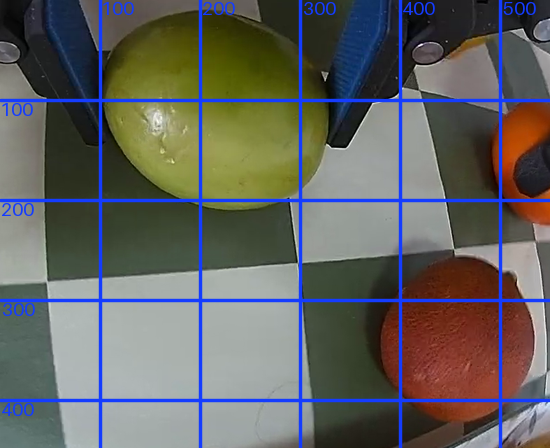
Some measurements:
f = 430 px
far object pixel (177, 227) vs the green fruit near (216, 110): pixel (177, 227)
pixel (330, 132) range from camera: 109 mm
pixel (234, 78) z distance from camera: 86 mm
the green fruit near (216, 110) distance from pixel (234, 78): 8 mm
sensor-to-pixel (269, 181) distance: 96 mm
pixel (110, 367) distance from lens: 110 mm
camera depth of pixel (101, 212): 118 mm
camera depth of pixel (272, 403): 129 mm
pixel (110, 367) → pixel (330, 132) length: 88 mm
